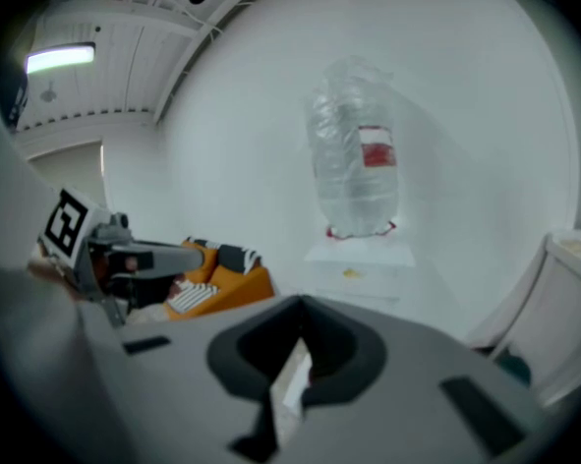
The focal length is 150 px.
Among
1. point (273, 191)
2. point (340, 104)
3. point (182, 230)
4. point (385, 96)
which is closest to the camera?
point (340, 104)

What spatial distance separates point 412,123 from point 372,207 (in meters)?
0.39

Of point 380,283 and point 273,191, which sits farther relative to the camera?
point 273,191

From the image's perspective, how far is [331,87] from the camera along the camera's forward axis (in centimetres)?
28.7

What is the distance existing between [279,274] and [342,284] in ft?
2.25

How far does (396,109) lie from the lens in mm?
360

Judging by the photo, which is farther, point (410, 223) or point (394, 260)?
point (410, 223)

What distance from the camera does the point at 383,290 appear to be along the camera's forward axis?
1.064 ft

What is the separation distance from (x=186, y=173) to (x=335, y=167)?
6.081ft

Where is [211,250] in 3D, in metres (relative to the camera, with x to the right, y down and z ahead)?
(-0.740, 0.175, 1.312)

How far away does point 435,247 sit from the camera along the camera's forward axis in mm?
429

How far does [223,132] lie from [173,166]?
1.49 meters

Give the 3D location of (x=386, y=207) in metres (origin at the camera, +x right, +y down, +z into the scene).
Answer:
(0.248, -0.061, 0.335)

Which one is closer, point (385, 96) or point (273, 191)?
point (385, 96)

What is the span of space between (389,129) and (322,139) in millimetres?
183

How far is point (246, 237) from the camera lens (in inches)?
43.18

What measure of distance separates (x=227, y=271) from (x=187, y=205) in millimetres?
1181

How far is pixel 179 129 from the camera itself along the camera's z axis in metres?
1.40

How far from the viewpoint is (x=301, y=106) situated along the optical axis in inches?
22.11

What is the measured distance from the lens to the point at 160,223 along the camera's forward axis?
6.810 ft

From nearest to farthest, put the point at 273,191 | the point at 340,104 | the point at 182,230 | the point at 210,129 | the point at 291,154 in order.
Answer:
the point at 340,104 < the point at 291,154 < the point at 273,191 < the point at 210,129 < the point at 182,230

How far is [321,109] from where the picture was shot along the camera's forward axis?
0.32 meters

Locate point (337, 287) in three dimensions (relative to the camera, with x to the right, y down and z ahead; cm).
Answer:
(13.1, 15.8, 39.3)
